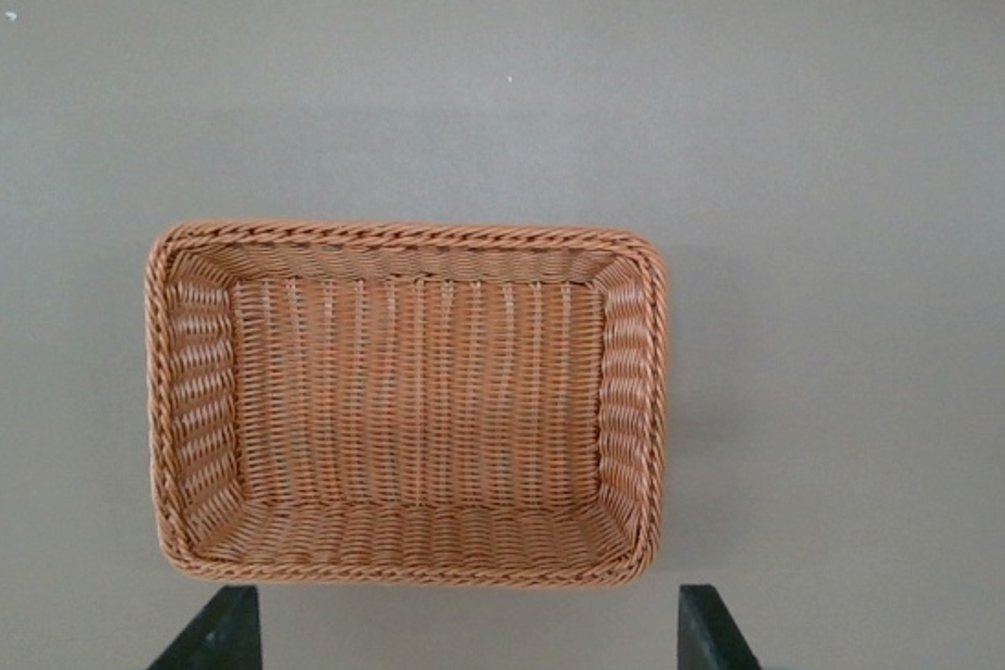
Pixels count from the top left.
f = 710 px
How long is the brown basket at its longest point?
33.6 cm
